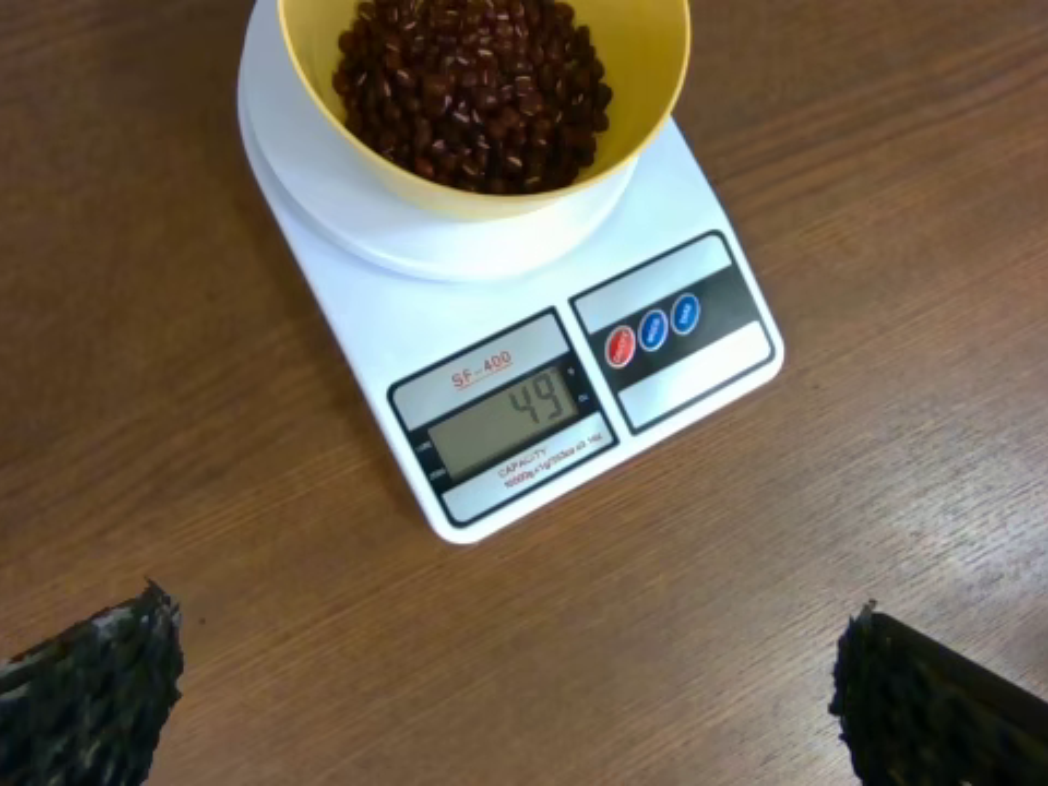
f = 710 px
Measured from the camera, the display near (492, 426) is 251mm away.
From one end to the other, the display near (492, 426) is roughly 52mm.
The range from the camera to the white scale is 257mm.
Measured across, the display near (492, 426) comes to 20mm.
From where the picture was taken, the pale-yellow bowl is about 229mm away.
